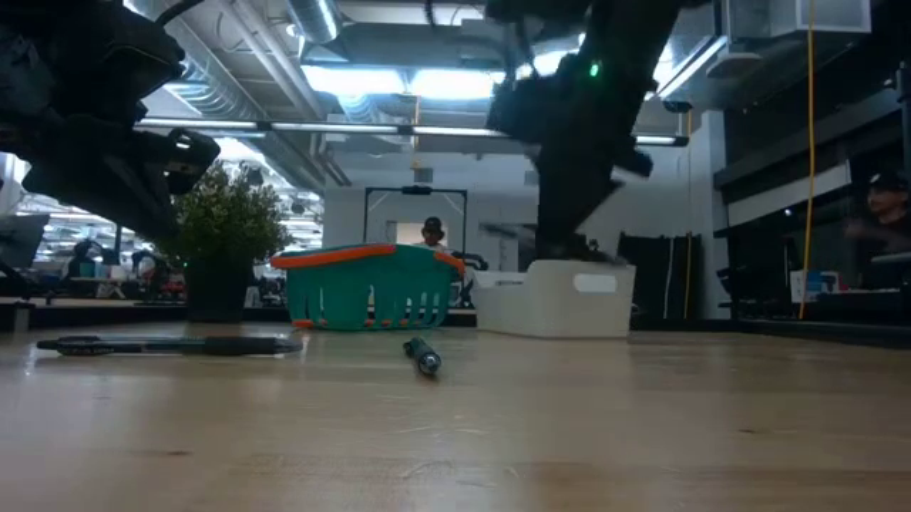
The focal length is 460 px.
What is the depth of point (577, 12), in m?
0.32
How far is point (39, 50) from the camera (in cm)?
27.8
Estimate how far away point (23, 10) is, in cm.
30.9
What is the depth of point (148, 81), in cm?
31.1
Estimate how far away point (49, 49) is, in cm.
28.1
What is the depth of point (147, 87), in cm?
31.6
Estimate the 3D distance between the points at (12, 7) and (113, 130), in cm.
11.9
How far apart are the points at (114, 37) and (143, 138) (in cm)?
6.1
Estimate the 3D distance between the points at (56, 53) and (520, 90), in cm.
29.1
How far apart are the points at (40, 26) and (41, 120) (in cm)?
8.9
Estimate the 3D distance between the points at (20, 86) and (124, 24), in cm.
6.7
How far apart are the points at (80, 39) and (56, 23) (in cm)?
12.7
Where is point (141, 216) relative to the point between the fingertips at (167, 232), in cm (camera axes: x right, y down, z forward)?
-1.1, -0.9, -0.7
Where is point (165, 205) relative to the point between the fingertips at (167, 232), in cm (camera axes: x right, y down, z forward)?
-0.5, -1.8, 0.6
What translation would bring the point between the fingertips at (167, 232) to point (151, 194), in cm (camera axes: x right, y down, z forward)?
-1.4, -2.5, 0.6
